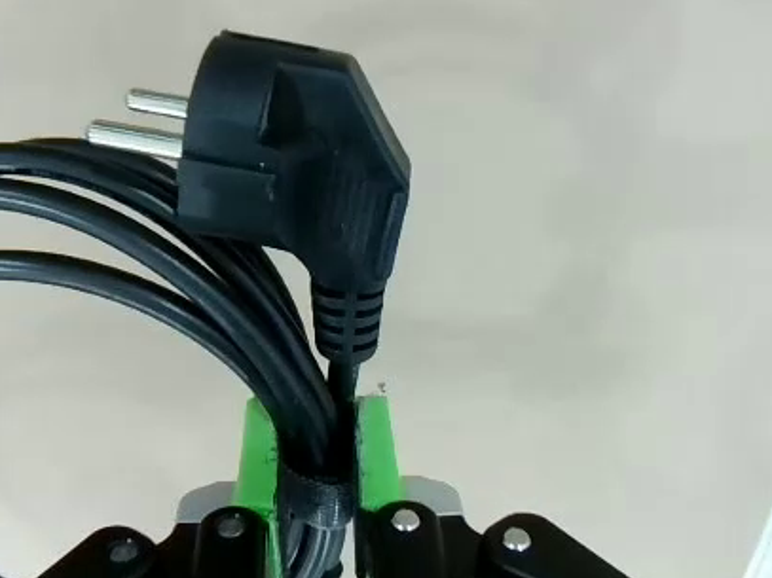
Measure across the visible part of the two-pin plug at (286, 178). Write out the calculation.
Real size ≈ 3.4 cm
Edges: (232, 238), (371, 87)
Size in pixels = √((371 - 232)² + (238 - 87)²) = 205 px
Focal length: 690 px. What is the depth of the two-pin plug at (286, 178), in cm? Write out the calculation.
Depth = focal length · real size / size in pixels = 690 · 3.4 / 205 = 11.4 cm
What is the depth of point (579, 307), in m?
0.268
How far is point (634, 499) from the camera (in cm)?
30.1
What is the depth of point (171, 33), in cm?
24.1
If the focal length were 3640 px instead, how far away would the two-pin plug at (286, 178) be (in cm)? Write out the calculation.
Depth = focal length · real size / size in pixels = 3640 · 3.4 / 205 = 60.4 cm
